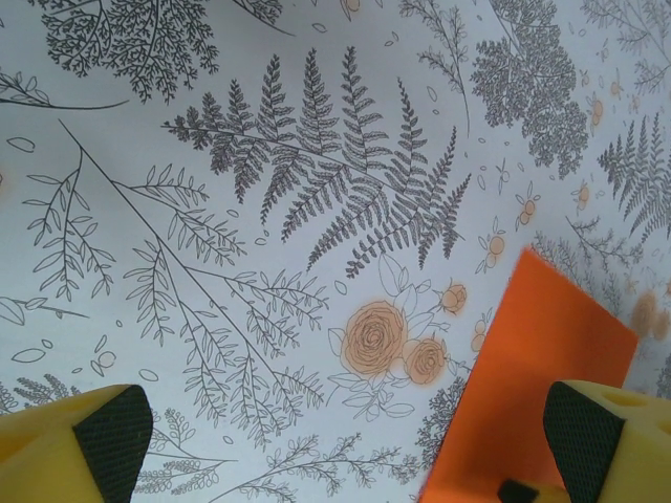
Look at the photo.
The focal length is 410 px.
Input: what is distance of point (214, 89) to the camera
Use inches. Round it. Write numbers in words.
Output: six inches
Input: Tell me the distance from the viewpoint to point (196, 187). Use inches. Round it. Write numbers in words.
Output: six inches
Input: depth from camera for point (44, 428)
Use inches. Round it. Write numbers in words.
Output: three inches
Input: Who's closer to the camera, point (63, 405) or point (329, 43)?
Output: point (63, 405)
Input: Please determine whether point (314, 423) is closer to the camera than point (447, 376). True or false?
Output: true
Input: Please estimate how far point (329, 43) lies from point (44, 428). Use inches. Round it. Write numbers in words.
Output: seven inches
